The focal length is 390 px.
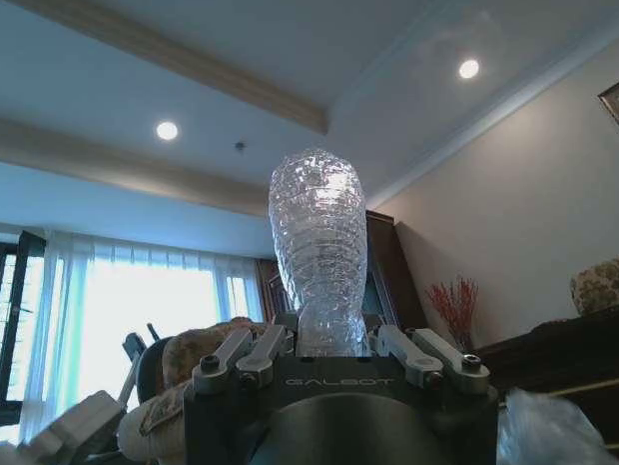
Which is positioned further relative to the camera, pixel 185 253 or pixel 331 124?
pixel 185 253

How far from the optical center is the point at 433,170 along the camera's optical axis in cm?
357.4

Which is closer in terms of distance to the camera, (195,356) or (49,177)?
(195,356)

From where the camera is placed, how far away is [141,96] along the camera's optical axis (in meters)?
2.565

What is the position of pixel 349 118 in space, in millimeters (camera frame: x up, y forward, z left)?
(917, 3153, -323)

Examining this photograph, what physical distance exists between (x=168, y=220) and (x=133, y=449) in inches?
94.03

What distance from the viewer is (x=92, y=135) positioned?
2.788 metres

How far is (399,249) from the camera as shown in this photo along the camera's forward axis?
11.984 ft

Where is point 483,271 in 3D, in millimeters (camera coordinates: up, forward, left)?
(-306, 3065, -1363)

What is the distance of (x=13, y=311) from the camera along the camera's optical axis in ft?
9.914

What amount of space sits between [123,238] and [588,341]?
3.829 m

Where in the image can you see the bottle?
(316,240)

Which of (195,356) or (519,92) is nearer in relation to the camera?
(195,356)

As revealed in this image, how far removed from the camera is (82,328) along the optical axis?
10.774 feet

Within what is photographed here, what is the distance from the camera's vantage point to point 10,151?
2536 millimetres

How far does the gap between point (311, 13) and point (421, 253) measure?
2.157 metres

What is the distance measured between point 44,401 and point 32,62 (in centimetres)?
238.2

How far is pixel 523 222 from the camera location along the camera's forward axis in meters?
2.893
